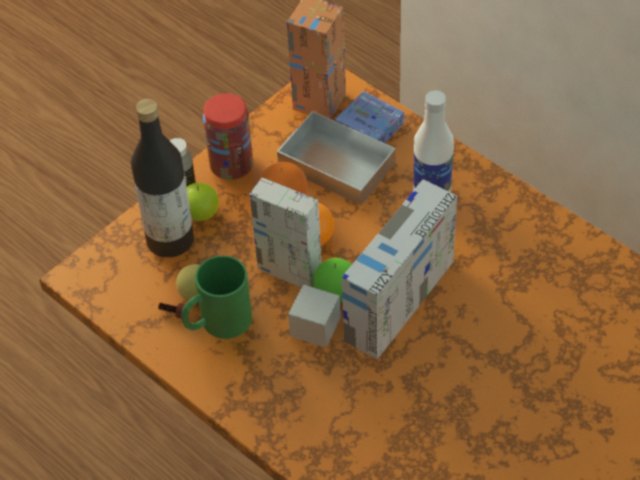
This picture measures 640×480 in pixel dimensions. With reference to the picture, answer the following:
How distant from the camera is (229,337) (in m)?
2.260

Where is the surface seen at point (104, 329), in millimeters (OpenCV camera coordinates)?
(-325, 135, 2280)

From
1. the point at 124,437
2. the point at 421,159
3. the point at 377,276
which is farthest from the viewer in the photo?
the point at 124,437

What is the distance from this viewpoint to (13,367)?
337.0cm

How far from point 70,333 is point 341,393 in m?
1.365

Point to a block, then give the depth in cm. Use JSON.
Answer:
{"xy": [314, 316], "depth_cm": 221.1}

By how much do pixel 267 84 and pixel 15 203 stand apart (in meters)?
0.714

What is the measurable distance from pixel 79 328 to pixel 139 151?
1299mm

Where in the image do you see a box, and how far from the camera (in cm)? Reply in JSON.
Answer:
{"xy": [317, 57], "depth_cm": 242.5}

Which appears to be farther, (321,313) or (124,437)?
(124,437)

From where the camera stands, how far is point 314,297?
7.323ft

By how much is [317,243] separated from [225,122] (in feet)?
0.832

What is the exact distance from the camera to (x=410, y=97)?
2922 mm

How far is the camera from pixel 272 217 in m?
2.215

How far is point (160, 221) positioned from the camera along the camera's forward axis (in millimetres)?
2292

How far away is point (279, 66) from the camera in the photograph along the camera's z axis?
393.2 cm

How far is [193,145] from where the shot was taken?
376.9cm

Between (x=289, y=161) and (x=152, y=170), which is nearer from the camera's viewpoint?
(x=152, y=170)

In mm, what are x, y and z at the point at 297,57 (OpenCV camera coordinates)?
(-36, -295, 2446)
